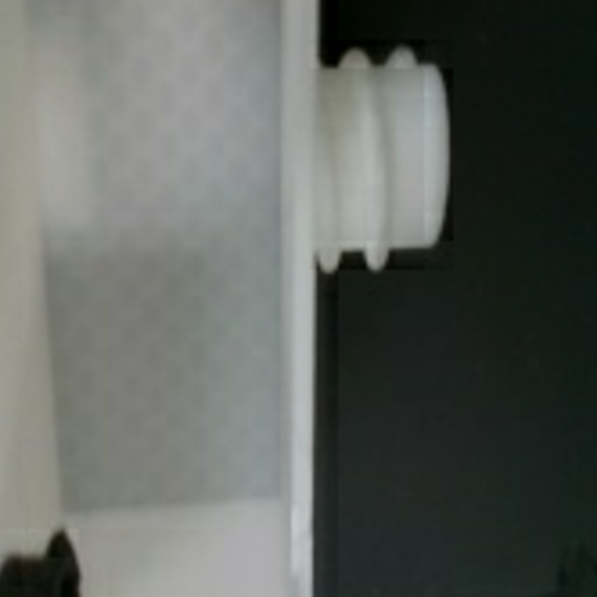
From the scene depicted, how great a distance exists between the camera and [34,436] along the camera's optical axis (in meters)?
0.134

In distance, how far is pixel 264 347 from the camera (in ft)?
0.488

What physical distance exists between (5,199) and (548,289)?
0.438 ft

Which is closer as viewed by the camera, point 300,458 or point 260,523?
point 300,458

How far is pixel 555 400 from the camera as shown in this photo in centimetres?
16.0

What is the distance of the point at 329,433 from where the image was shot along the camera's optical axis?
0.511 feet

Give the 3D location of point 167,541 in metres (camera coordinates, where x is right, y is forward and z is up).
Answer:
(-0.034, 0.148, -0.036)

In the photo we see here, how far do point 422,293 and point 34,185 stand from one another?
0.098m

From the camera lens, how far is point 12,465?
12.0 centimetres

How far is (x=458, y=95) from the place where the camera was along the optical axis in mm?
143

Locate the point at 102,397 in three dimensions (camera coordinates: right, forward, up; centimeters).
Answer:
(-5.1, 14.6, -1.4)

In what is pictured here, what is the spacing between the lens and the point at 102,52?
13.2 centimetres

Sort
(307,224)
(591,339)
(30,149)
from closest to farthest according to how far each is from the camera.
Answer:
(307,224) → (30,149) → (591,339)

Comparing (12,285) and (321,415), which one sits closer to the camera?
(12,285)

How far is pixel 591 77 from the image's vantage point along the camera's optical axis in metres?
0.145

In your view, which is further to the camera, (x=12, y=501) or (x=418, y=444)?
(x=418, y=444)

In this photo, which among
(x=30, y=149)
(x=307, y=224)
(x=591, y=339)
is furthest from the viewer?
(x=591, y=339)

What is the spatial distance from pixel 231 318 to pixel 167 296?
0.017 m

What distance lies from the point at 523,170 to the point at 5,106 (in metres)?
0.123

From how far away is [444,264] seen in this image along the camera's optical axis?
15.0cm

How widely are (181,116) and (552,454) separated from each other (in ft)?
0.377

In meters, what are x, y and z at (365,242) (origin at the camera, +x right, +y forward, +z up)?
(0.013, 0.110, 0.006)

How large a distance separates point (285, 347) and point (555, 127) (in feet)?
0.248
